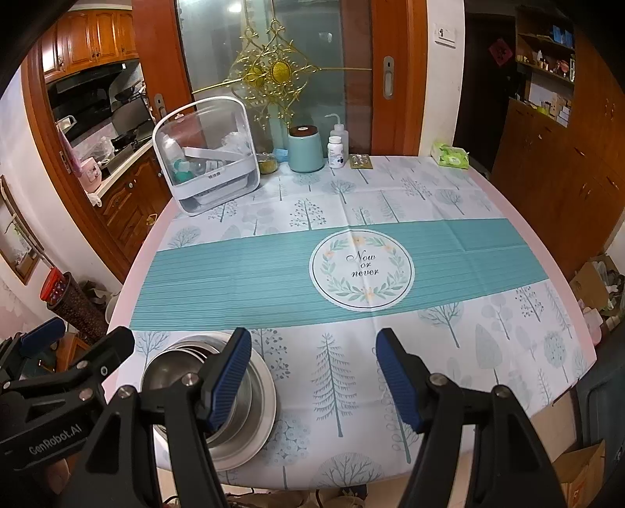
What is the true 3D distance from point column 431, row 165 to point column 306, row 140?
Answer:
458 millimetres
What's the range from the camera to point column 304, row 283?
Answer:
432 millimetres
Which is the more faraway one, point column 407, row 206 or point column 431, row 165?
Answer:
point column 431, row 165
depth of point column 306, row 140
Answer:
621 millimetres
